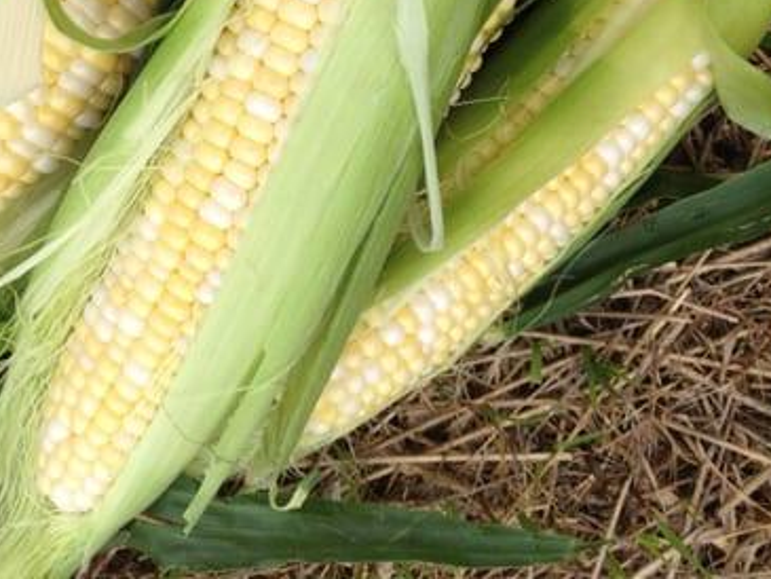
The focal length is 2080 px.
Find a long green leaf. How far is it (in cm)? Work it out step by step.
Location: (330, 537)
Opposite edges: (127, 533), (579, 546)
Size in pixels = sqrt((579 - 127)^2 + (546 - 533)^2) = 452 px
True size: about 10.8 cm
Distance from the camera = focal length * true size / size in pixels = 2080 * 10.8 / 452 = 49.7 cm
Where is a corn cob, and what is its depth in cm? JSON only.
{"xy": [229, 178], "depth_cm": 42.9}
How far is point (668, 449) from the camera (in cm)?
55.5
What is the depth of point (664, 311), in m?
0.544
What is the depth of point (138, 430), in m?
0.454
